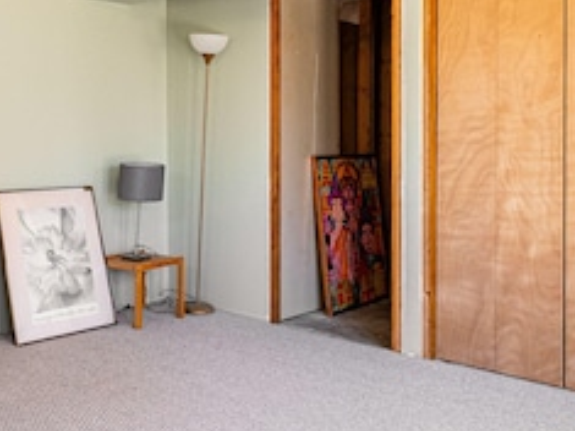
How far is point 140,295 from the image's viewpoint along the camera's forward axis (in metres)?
4.53

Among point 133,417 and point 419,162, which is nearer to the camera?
point 133,417

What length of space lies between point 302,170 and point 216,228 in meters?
0.69

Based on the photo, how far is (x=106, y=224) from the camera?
483cm

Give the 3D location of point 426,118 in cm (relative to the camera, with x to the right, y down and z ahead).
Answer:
(70, -52, 412)

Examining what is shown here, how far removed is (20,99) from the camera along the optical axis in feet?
13.7

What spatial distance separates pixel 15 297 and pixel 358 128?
113 inches

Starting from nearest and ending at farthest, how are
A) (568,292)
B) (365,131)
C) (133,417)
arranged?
1. (133,417)
2. (568,292)
3. (365,131)

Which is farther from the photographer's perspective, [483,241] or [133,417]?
[483,241]

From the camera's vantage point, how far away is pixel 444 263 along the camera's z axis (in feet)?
13.7

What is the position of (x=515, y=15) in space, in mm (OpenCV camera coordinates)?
(1073, -984, 3871)

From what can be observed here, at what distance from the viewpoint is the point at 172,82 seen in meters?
5.13

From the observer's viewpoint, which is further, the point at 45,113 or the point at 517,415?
the point at 45,113

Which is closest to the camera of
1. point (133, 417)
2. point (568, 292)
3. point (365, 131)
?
point (133, 417)

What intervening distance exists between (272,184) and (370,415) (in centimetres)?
180

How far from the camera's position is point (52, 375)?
3.56 m

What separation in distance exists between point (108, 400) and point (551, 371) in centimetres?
211

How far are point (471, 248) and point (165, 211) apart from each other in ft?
6.88

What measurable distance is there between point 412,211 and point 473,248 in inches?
13.8

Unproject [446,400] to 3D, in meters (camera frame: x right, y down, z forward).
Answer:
(0.67, 0.81, 3.60)

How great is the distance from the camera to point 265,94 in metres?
4.73

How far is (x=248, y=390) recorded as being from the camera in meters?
3.55

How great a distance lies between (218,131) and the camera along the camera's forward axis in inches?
195
